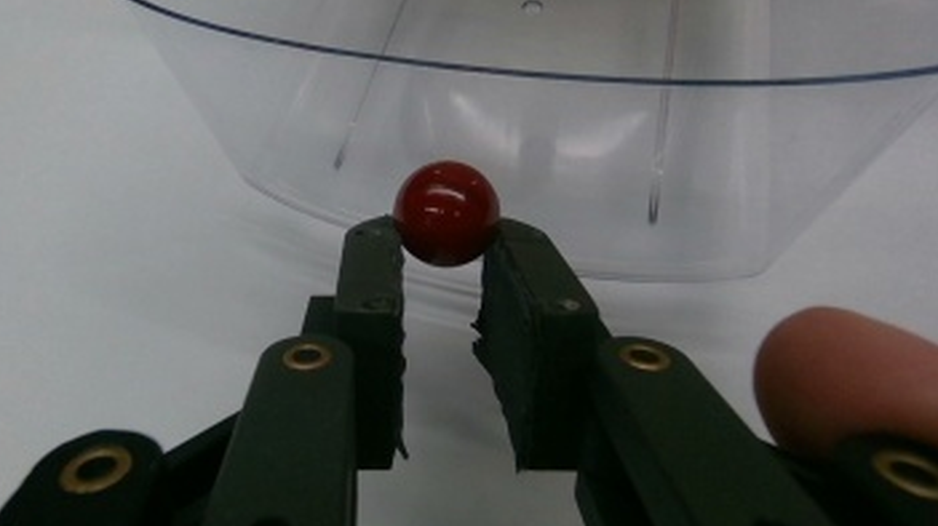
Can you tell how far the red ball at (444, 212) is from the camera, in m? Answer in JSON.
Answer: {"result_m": 0.092}
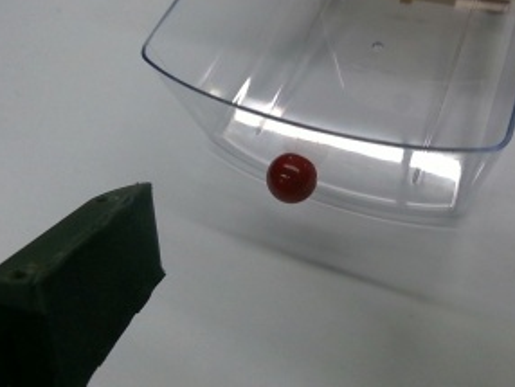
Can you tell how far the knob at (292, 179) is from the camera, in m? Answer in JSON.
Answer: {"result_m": 0.139}
